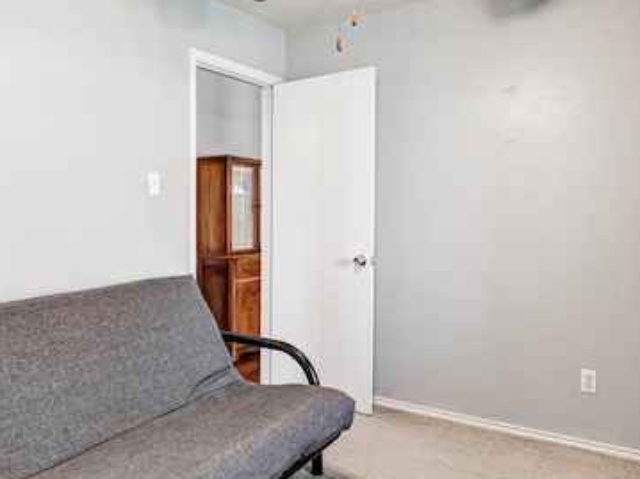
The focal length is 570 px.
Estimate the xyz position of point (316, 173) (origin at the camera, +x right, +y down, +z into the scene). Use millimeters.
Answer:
(-28, -412, 3506)

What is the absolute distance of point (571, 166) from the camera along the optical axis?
9.62 ft

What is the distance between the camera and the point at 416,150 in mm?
3329

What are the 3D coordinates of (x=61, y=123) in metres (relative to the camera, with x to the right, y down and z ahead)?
(-1.10, -0.49, 2.32)

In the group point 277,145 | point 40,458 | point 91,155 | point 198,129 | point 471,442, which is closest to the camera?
point 40,458

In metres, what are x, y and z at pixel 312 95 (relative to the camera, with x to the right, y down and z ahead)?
(-0.05, -0.90, 3.49)

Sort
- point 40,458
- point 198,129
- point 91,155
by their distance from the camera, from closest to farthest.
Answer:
point 40,458, point 91,155, point 198,129

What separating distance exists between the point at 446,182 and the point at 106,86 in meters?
1.88

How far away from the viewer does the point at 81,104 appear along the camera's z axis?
2405 millimetres

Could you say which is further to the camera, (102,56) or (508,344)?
(508,344)

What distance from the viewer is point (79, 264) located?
2433 millimetres

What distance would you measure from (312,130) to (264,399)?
1768mm

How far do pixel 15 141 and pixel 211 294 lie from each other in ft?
8.43

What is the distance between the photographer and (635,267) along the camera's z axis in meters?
2.83

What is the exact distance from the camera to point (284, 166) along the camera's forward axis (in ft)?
11.9

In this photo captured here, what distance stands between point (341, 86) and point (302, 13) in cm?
51

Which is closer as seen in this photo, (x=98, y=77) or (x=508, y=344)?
(x=98, y=77)

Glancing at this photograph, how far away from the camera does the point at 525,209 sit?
306 cm

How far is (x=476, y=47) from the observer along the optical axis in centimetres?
312

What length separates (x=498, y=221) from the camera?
3127mm

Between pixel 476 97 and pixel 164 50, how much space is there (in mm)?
1685

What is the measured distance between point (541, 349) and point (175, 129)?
7.21ft

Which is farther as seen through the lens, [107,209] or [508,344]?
[508,344]
